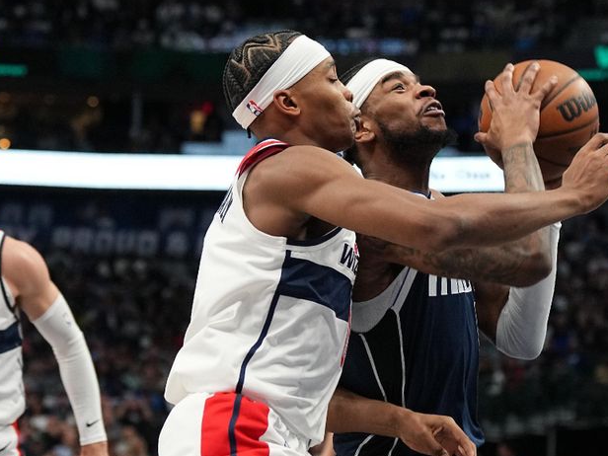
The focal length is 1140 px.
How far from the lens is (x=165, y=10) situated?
27.2 metres

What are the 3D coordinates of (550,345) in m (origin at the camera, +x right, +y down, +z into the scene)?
(4.91, 2.35, 22.49)

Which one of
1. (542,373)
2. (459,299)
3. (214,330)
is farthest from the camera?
(542,373)

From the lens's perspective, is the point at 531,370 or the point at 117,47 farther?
the point at 117,47

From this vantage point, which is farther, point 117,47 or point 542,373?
point 117,47

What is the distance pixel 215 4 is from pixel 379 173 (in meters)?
24.5

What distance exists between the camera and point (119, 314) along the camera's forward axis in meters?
23.9

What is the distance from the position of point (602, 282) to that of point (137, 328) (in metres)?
9.88

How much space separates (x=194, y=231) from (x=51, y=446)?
44.5 feet

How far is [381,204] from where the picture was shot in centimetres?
296

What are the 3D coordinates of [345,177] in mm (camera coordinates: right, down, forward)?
(113, -136, 3051)

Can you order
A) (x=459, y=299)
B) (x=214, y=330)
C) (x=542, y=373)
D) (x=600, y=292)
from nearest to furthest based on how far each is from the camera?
(x=214, y=330) → (x=459, y=299) → (x=542, y=373) → (x=600, y=292)

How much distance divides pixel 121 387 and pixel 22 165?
738 centimetres

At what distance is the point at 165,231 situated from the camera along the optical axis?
27770 mm

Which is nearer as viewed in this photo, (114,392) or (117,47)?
(114,392)

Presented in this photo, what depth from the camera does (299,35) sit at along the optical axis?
11.3ft

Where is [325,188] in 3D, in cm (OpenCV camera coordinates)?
(6, -11, 304)

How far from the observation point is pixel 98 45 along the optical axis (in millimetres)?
25947

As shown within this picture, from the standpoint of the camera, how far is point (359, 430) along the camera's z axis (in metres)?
3.71

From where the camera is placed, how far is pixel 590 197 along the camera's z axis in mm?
3013

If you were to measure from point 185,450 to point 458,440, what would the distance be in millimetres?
851

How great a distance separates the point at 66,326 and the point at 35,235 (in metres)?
22.3

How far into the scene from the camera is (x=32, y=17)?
2619cm
